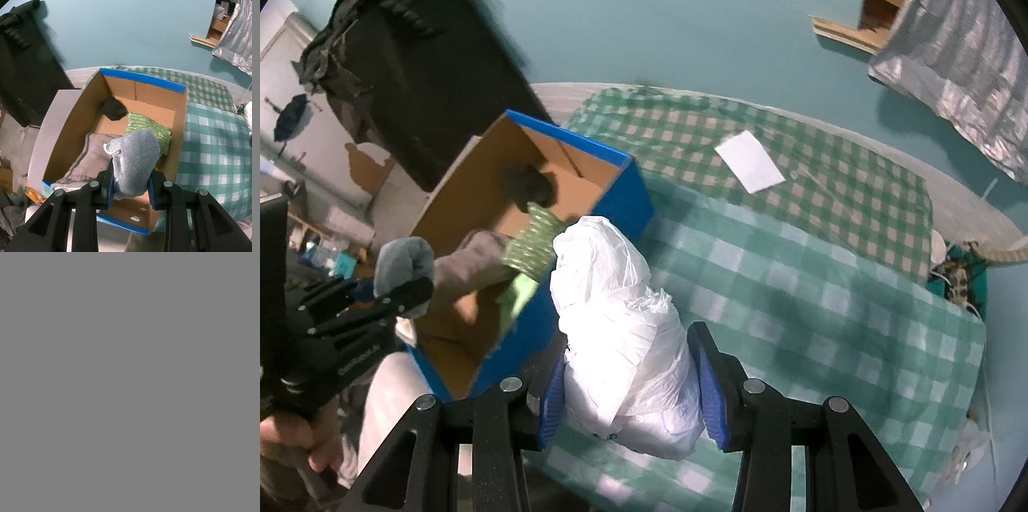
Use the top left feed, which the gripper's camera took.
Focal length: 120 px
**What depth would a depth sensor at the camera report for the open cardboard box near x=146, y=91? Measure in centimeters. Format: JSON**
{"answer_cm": 30.3}

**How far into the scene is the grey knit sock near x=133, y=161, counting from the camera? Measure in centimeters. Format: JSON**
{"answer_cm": 8.8}

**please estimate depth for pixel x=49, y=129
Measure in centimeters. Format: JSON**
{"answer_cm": 35.2}

